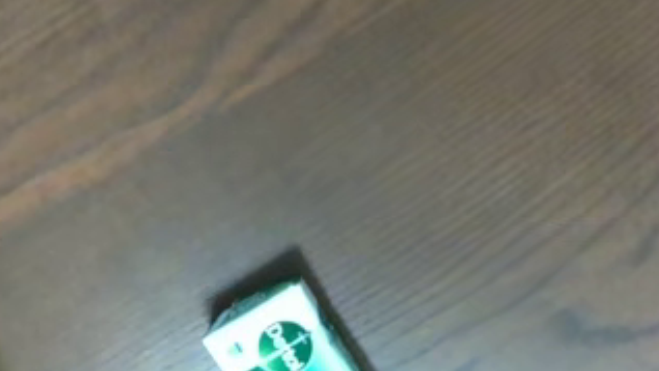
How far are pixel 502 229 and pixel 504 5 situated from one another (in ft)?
0.377

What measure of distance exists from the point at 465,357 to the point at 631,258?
101 millimetres

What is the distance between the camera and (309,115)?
0.347 metres

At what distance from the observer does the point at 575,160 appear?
355 millimetres

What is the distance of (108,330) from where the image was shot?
351 mm

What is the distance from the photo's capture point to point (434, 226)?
13.94 inches

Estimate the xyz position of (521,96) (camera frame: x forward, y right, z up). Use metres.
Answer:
(0.351, 0.098, 0.046)

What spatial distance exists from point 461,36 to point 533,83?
45 mm

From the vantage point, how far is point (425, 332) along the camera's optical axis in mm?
358

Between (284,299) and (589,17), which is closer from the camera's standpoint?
(284,299)

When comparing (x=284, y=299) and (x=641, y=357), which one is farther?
(x=641, y=357)

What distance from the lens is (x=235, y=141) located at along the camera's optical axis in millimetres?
347

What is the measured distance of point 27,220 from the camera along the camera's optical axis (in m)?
0.345

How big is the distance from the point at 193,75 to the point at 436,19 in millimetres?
127

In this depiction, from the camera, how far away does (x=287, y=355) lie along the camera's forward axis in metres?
0.326

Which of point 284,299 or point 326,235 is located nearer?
point 284,299

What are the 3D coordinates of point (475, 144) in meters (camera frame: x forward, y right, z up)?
(0.352, 0.075, 0.021)

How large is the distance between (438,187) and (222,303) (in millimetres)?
128

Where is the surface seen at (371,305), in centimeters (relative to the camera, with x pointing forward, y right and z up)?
(35.6, 2.2, -6.3)

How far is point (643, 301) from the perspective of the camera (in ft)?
1.186

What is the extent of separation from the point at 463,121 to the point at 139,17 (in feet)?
0.572
